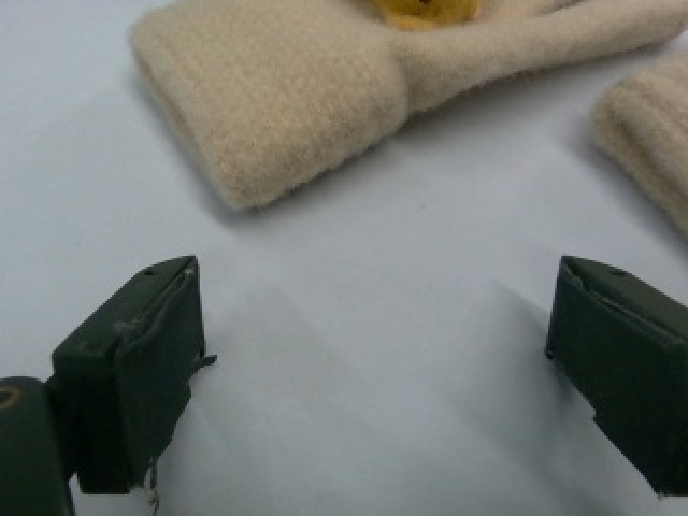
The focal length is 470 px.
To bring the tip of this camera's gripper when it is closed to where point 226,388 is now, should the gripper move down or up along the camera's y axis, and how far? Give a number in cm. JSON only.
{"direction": "down", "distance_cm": 2.0}

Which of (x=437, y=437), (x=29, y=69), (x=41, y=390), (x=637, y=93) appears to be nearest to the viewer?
(x=41, y=390)

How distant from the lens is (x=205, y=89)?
0.380 feet

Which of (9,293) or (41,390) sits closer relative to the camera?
(41,390)

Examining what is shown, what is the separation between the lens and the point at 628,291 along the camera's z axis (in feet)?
0.254

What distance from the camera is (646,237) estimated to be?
0.124 m

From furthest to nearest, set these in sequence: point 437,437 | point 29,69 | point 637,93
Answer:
point 29,69, point 637,93, point 437,437

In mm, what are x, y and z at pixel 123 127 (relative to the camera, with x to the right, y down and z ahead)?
(-65, -39, 137)

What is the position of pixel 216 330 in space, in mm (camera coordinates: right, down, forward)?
(-30, 17, 108)

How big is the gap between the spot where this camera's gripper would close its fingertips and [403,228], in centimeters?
2.1

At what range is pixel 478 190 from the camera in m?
0.129

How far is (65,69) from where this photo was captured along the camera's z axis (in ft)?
0.486

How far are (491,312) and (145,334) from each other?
7.8cm

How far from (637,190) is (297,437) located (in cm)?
11.2

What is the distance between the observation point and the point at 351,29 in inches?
4.91

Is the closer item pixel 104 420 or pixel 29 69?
pixel 104 420

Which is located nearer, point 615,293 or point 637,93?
point 615,293

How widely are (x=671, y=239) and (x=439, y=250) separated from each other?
2.44 inches

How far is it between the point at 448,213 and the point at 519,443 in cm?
5.8

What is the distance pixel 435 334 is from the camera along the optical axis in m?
0.109

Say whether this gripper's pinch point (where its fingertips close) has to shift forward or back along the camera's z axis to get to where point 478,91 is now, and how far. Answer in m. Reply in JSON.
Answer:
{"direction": "forward", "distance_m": 0.034}

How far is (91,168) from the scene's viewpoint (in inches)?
5.11

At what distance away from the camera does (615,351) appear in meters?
0.074

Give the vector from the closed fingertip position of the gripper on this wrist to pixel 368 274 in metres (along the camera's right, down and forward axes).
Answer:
(-0.001, -0.005, 0.003)

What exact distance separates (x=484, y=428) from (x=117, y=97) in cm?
13.9

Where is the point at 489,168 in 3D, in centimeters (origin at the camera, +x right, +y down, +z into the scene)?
(4.1, -2.5, 13.2)
